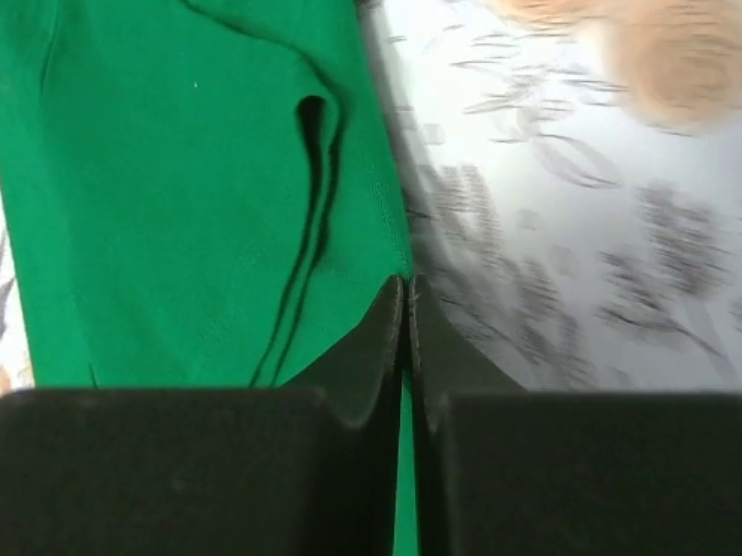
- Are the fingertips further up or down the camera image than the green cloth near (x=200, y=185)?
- down
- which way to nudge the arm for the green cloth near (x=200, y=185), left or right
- left
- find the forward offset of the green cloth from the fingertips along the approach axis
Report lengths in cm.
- 7.4 centimeters
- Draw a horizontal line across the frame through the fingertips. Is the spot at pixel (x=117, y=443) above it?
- no
